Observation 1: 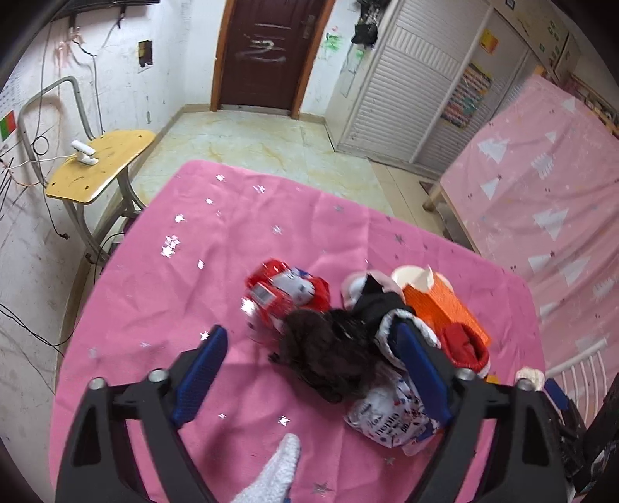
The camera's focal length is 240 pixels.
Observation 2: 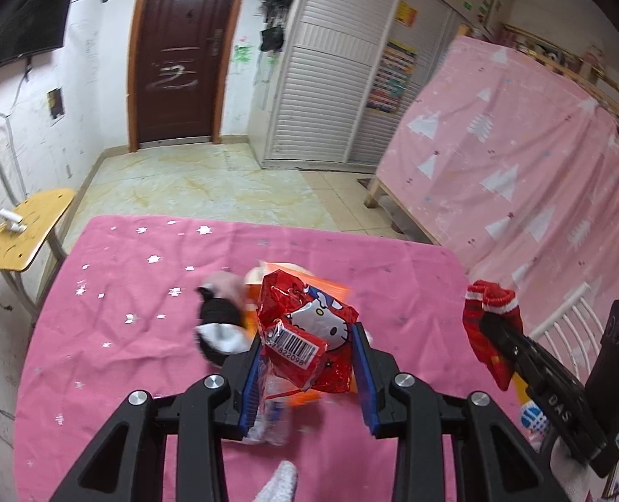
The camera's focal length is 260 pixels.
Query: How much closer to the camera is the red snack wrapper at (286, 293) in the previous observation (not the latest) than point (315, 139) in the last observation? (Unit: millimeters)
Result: 1871 millimeters
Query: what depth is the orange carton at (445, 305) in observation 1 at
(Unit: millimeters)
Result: 171 millimeters
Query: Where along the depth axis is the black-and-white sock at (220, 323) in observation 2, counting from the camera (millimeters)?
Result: 185 millimeters
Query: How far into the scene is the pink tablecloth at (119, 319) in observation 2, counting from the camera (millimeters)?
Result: 195 millimeters
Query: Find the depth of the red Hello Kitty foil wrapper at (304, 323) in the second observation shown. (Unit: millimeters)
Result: 109 millimeters
